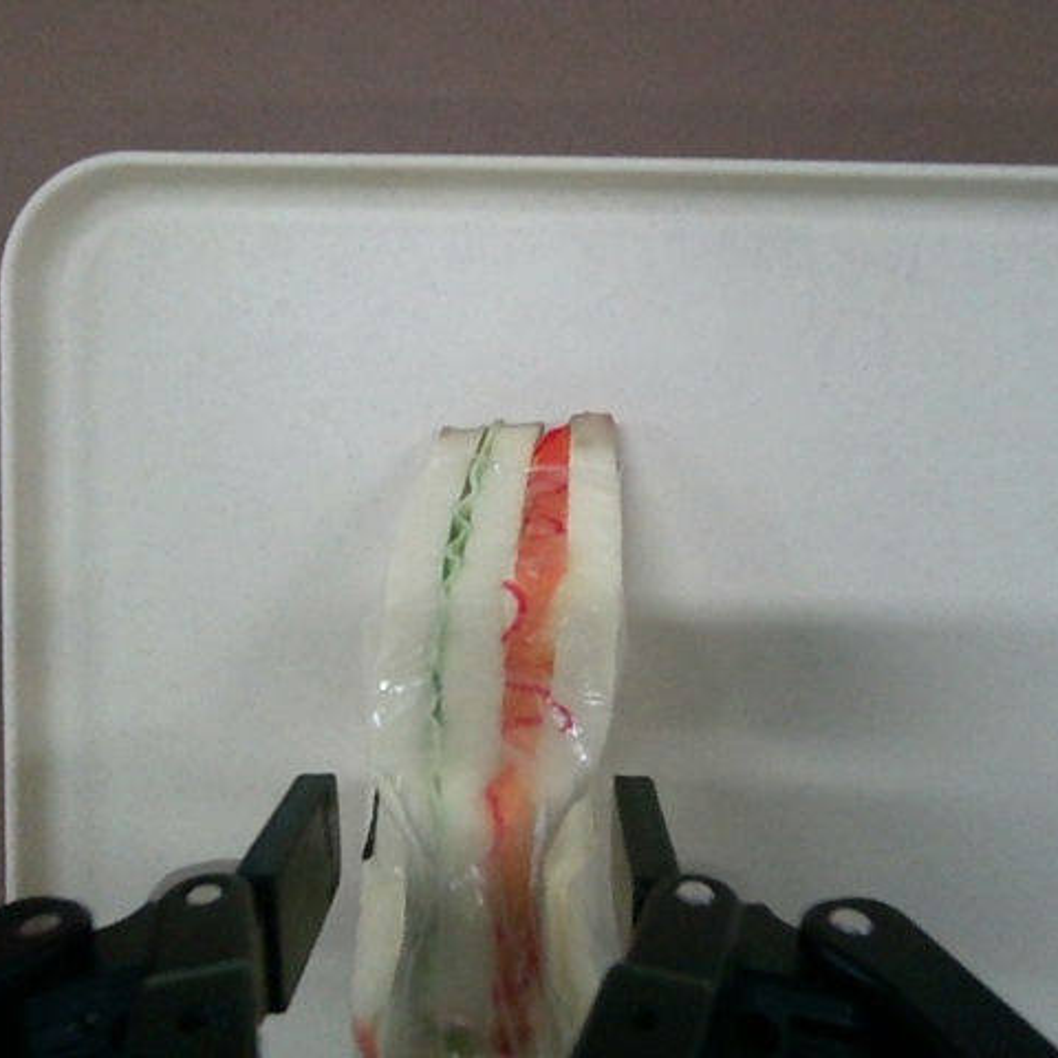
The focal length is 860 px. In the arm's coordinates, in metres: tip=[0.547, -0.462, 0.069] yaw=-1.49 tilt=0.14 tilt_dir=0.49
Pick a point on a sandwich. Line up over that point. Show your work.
Sandwich: at (492, 728)
Spot straight below the gripper: (478, 814)
Gap right in the picture ≈ 0.003 m
Gap up in the picture ≈ 0.016 m
Picture right, in the arm's axes = (cos(yaw), sin(yaw)) = (cos(-1.49), sin(-1.49)) = (0.081, -0.997)
Picture up, in the arm's axes = (-sin(yaw), cos(yaw)) = (0.997, 0.081)
Move = gap right × picture right + gap up × picture up = 0.003 × (0.081, -0.997) + 0.016 × (0.997, 0.081) = (0.016, -0.002) m
New position = tip + move = (0.547, -0.462) + (0.016, -0.002) = (0.563, -0.464) m
Distance to move = √(0.016² + (-0.002)²) = 0.016 m
Lined up before moving (within 0.02 m)? 0.016 < 0.02, so yes
